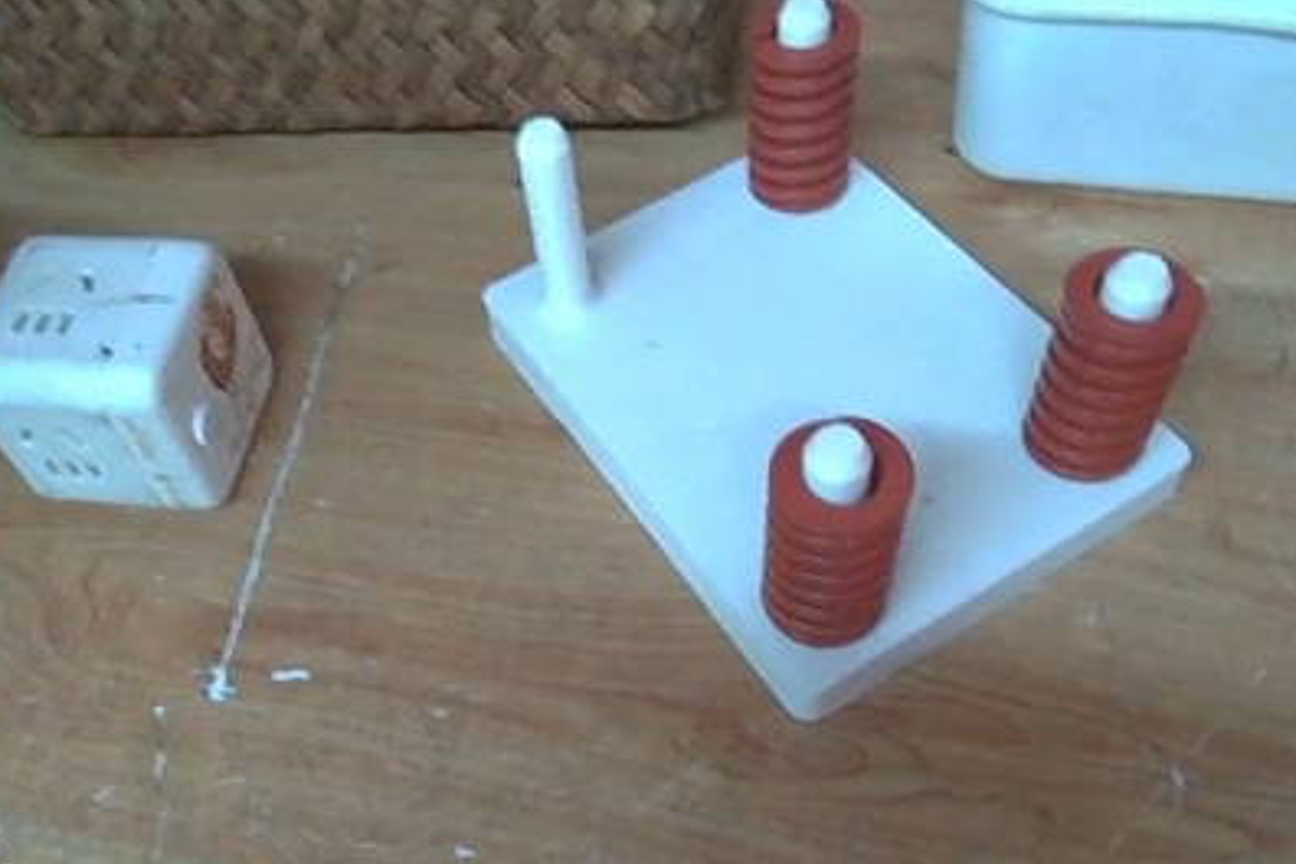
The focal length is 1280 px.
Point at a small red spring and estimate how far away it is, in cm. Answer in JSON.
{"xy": [1114, 364], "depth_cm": 27.7}
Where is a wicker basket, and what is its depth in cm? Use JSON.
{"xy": [227, 4], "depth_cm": 39.2}
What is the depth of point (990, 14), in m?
0.339
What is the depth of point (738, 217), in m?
0.376
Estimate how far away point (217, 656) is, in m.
0.333
